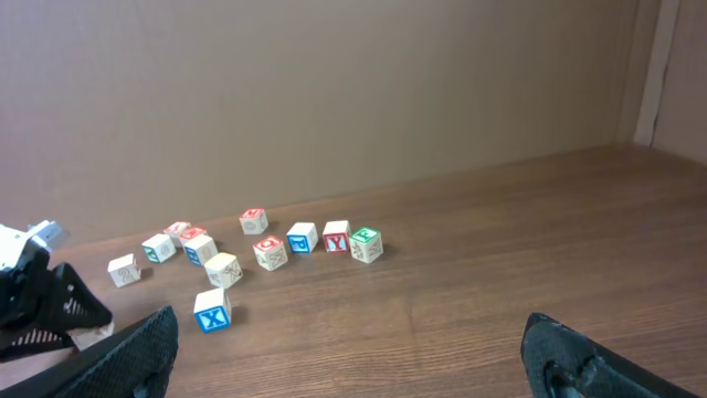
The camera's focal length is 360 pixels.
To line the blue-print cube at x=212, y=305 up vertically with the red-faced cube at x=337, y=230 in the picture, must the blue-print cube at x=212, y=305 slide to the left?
No.
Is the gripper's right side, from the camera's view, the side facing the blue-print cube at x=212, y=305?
No.
